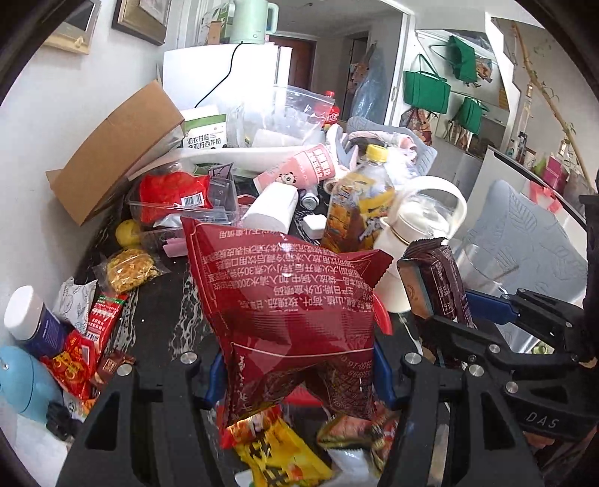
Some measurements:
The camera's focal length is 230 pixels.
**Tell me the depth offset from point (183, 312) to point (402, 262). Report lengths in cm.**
-15.0 centimeters

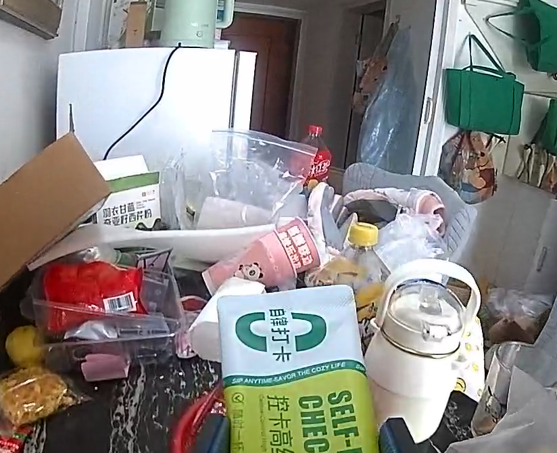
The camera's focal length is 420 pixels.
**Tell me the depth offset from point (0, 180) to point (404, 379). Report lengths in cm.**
-37.3 centimeters

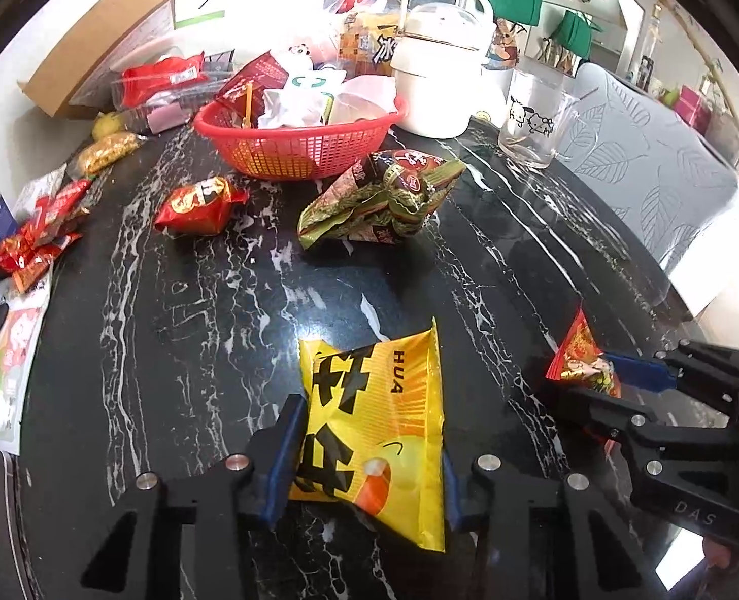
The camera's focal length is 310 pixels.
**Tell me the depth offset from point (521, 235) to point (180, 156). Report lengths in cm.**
4.3 centimeters

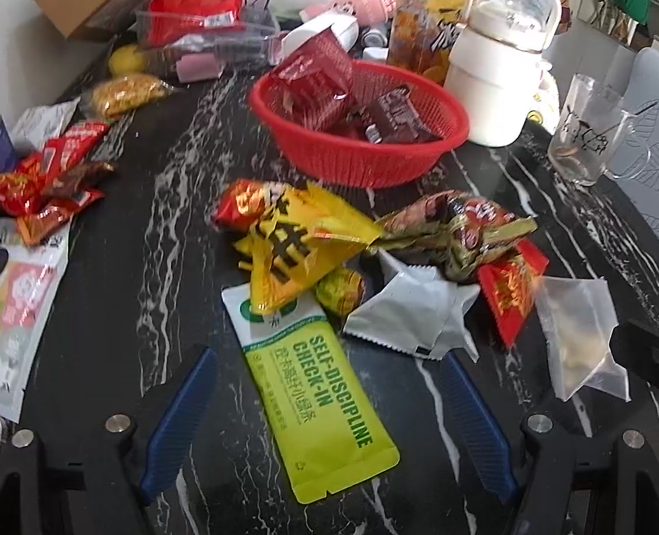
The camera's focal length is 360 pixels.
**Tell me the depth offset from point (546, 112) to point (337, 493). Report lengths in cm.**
-23.6 centimeters

